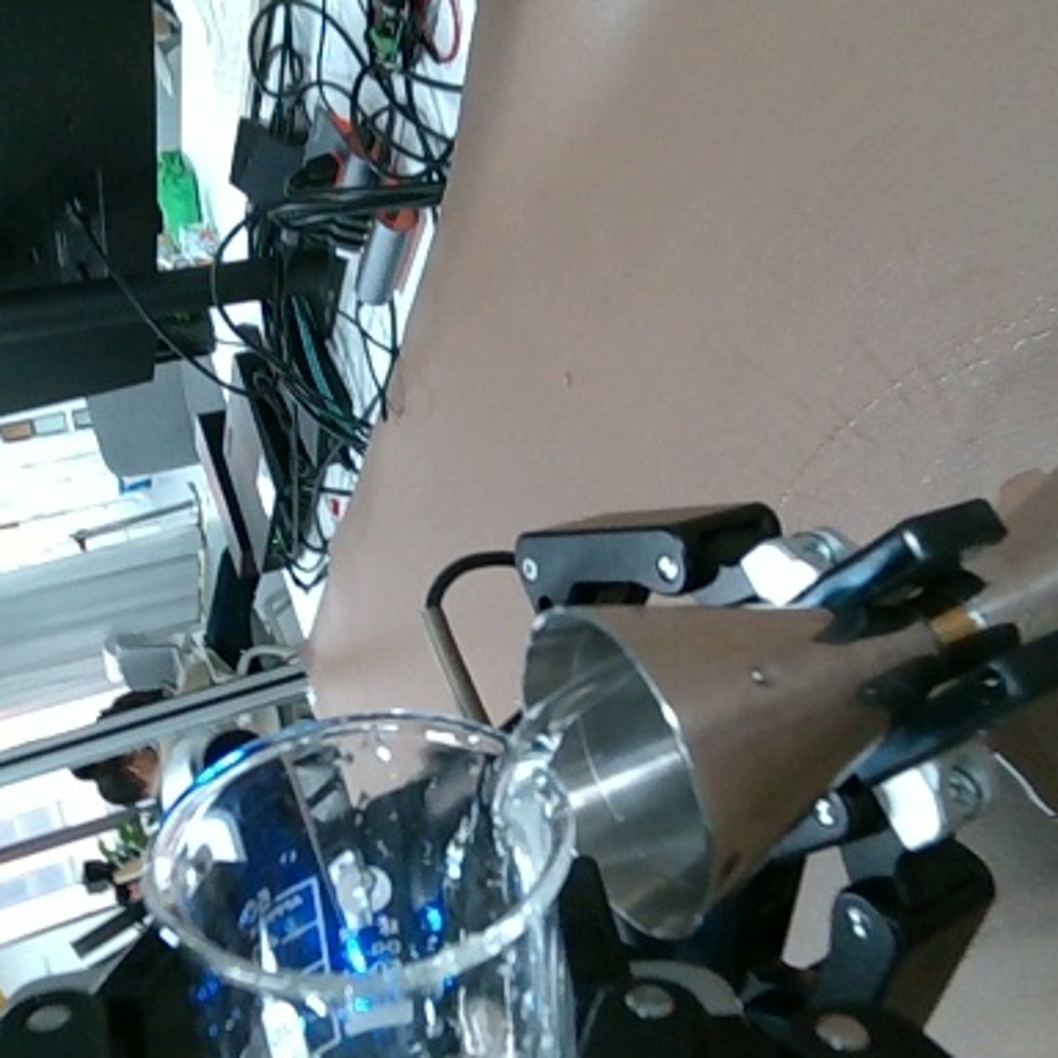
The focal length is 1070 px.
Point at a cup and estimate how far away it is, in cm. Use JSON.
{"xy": [354, 880], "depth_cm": 15.2}
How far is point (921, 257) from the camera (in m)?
0.359
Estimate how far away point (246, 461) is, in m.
1.296
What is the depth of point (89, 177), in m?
0.886
